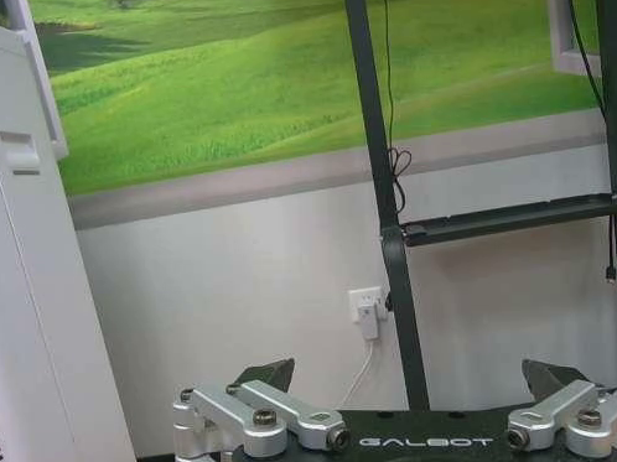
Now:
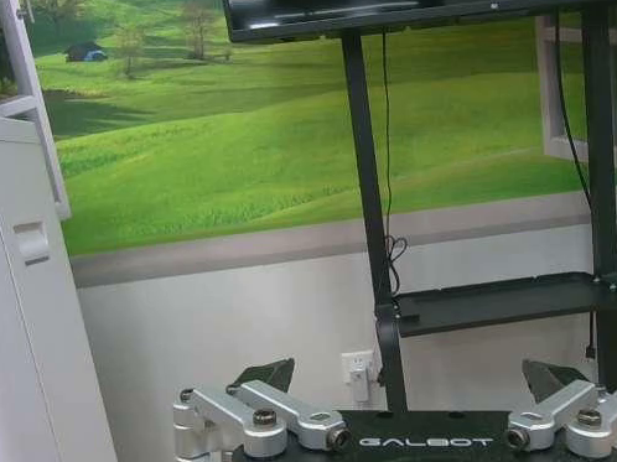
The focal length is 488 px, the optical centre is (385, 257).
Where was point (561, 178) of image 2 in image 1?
[574, 97]
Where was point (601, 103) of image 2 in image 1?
[612, 3]
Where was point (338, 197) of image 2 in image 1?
[340, 124]
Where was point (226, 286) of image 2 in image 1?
[227, 223]
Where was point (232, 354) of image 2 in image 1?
[236, 295]
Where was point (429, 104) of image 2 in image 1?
[431, 22]
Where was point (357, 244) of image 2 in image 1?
[361, 173]
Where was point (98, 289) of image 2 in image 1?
[97, 230]
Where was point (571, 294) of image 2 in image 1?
[588, 204]
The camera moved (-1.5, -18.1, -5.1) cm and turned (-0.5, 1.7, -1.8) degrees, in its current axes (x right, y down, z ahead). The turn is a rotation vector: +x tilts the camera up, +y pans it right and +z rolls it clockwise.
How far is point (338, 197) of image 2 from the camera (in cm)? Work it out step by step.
Same point in image 1: (340, 124)
Lens distortion: small
Without the rotation = (340, 124) rotated by (0.5, -1.7, 1.8) degrees = (330, 117)
Parallax in y = 117 - 197 = -80 px
Pixels from centre = 117 - 257 = -140 px
Depth = (focal length × move down - pixels from centre × move ahead) / parallax = (488 × (-18.1) - (-140) × (-5.1)) / (-80) = (-8832.8 - 714) / (-80) = -9546.8 / (-80) = 119.3 cm
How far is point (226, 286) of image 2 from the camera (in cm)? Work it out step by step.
Same point in image 1: (227, 223)
Lens distortion: small
Without the rotation = (227, 223) rotated by (0.5, -1.7, 1.8) degrees = (212, 213)
Parallax in y = 213 - 286 = -73 px
Pixels from centre = 213 - 257 = -44 px
Depth = (focal length × move down - pixels from centre × move ahead) / parallax = (488 × (-18.1) - (-44) × (-5.1)) / (-73) = (-8832.8 - 224.4) / (-73) = -9057.2 / (-73) = 124.1 cm
